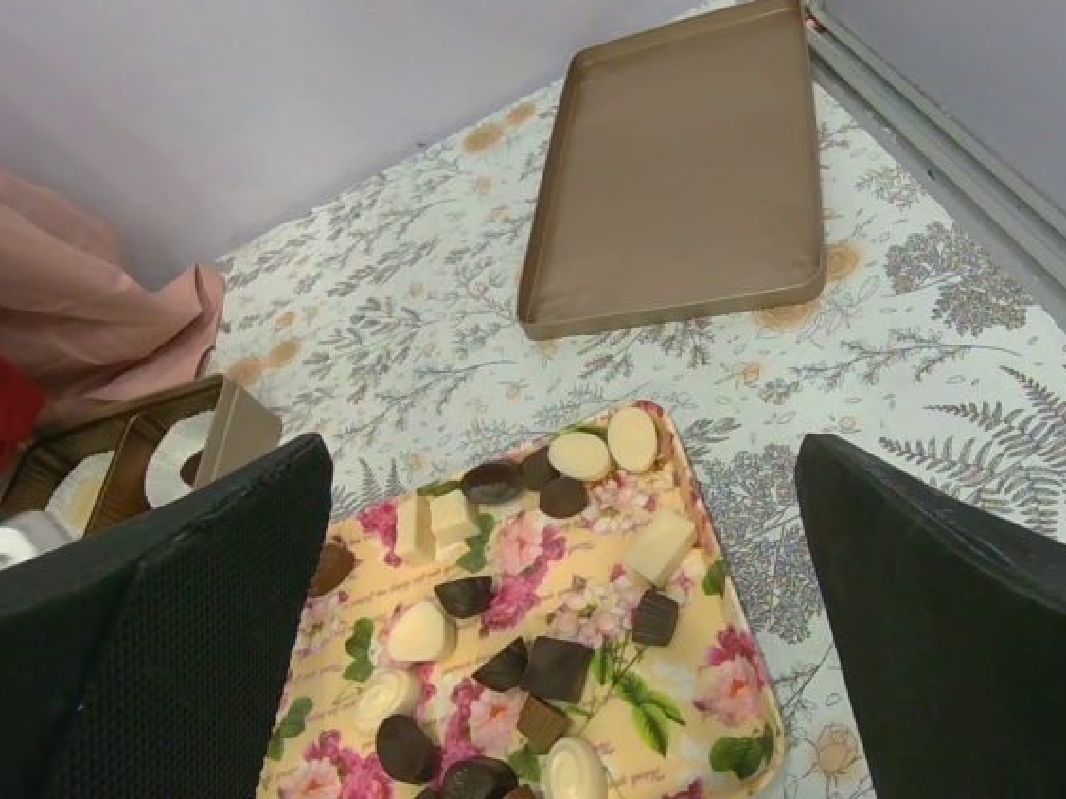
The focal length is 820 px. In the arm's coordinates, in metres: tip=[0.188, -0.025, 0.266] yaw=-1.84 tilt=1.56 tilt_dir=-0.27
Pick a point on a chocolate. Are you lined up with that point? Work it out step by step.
Chocolate: pixel (559, 657)
Going straight down, the gripper lands at: (801, 772)
Error right in the picture ≈ -0.101 m
Error up in the picture ≈ 0.054 m
Picture right, in the arm's axes = (cos(yaw), sin(yaw)) = (cos(-1.84), sin(-1.84)) = (-0.266, -0.964)
Picture up, in the arm's axes = (-sin(yaw), cos(yaw)) = (0.964, -0.266)
Move = error right × picture right + error up × picture up = -0.101 × (-0.266, -0.964) + 0.054 × (0.964, -0.266) = (0.079, 0.083) m
Target = tip + move = (0.188, -0.025) + (0.079, 0.083) = (0.267, 0.058) m
Length of the move = √(0.079² + 0.083²) = 0.115 m
Lined up (within 0.02 m)? 0.115 ≥ 0.02, so no
